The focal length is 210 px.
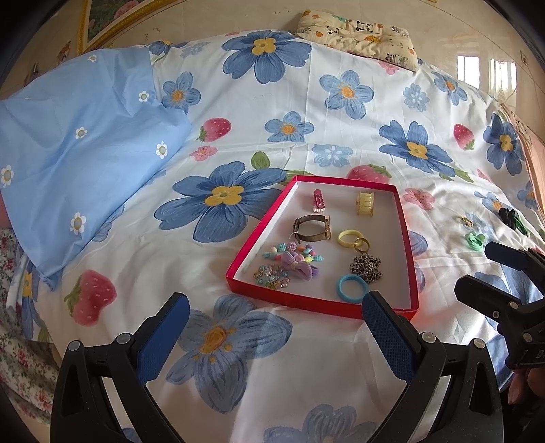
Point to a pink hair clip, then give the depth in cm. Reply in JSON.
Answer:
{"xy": [319, 200], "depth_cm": 37.8}

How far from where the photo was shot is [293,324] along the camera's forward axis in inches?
7.16

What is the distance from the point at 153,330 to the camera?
6.8cm

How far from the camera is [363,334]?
0.166 metres

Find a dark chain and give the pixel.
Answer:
(366, 268)

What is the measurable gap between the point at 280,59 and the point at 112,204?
0.617m

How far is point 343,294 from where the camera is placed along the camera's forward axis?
0.219 m

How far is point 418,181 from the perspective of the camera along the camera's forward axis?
0.410m

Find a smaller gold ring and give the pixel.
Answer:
(360,244)

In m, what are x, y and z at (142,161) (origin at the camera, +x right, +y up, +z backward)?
(-0.353, 0.189, -0.450)

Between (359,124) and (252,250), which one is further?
(359,124)

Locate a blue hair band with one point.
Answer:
(354, 288)

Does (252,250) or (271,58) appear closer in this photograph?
(252,250)

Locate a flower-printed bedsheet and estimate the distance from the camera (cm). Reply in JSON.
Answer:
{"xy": [306, 89], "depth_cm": 52.5}

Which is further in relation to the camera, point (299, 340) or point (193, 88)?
point (193, 88)

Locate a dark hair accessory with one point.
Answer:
[511, 218]

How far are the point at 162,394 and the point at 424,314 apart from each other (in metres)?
0.286

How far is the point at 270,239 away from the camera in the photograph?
0.315 m

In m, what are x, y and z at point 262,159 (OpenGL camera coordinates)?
(-0.035, 0.192, -0.525)

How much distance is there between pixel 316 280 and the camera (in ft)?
0.811

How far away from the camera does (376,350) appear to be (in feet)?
0.489

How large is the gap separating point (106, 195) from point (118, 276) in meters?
0.229

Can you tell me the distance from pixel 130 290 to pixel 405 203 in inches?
19.79
